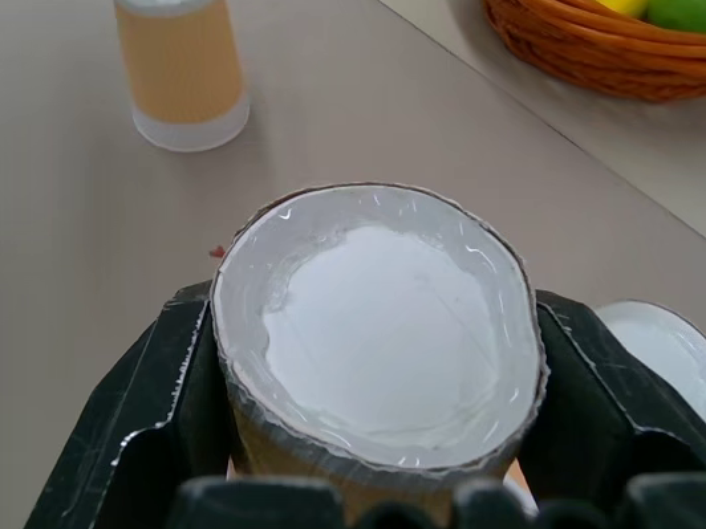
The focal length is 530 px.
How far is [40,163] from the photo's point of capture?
0.28 meters

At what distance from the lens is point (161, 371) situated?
0.210 feet

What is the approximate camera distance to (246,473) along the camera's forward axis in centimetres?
7.9

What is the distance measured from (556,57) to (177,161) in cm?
25.2

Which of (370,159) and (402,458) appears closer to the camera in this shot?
(402,458)

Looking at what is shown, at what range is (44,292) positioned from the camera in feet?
0.79

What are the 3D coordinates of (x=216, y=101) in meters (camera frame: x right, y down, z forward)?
(-0.075, -0.090, 0.285)

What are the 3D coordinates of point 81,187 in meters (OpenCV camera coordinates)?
(-0.148, -0.042, 0.276)

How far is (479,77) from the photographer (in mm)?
364

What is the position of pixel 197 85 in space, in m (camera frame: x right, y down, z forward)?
(-0.082, -0.094, 0.271)

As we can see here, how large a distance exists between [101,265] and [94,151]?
0.08 metres

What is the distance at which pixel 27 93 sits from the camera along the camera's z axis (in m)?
0.30

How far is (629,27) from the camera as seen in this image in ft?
0.94

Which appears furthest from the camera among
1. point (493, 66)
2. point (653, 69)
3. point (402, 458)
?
point (493, 66)

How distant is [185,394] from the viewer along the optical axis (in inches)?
2.40

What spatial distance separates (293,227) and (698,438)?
0.06 metres

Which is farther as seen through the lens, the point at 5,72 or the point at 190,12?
the point at 5,72

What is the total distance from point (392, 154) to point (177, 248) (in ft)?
0.46

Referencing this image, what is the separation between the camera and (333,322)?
7.9cm

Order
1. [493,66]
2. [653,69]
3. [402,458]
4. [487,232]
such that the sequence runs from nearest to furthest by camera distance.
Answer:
[402,458] → [487,232] → [653,69] → [493,66]

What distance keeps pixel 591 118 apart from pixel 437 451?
347 mm

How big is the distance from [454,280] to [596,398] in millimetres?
28

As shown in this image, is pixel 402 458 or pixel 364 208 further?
pixel 364 208
